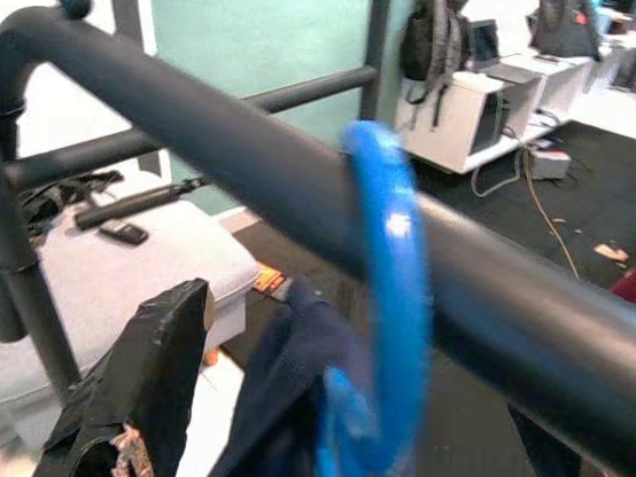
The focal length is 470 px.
- What's nearer the camera in this picture, the black rail at (511, 300) or pixel (168, 235)?
- I'd say the black rail at (511, 300).
- Which is more close to camera, pixel (619, 439) or pixel (249, 111)?
- I'd say pixel (619, 439).
- Along the viewing direction, how far away is pixel (572, 407)? A rough figure will do.
- 8 cm.
- Tell me which of pixel (184, 240) and pixel (419, 376) sits nearer to the lens.
- Pixel (419, 376) is closer.
- Report the depth value at pixel (541, 464). A rough figure will do.
- Approximately 9 cm.
- Taking depth into account, what's the distance between pixel (168, 235) and the black rail at (511, 300)? A rough figure will do.
- That's roughly 95 cm.
- Between pixel (541, 464) and pixel (619, 439), how far is it? A rough figure will do.
- They're about 2 cm apart.
